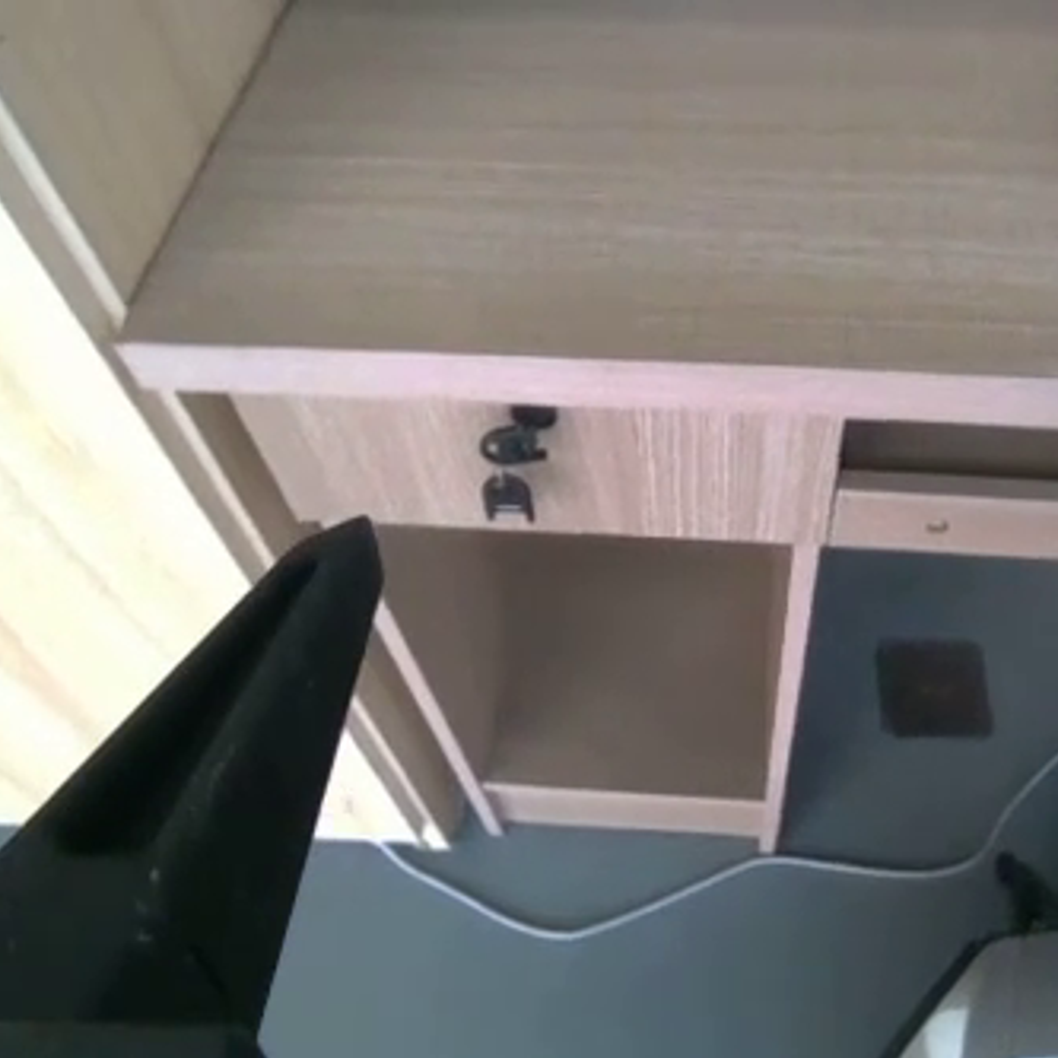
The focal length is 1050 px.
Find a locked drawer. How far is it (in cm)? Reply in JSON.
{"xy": [671, 474], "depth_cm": 51.6}
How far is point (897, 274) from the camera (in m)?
0.460
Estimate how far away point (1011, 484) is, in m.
0.528
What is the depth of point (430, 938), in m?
1.006
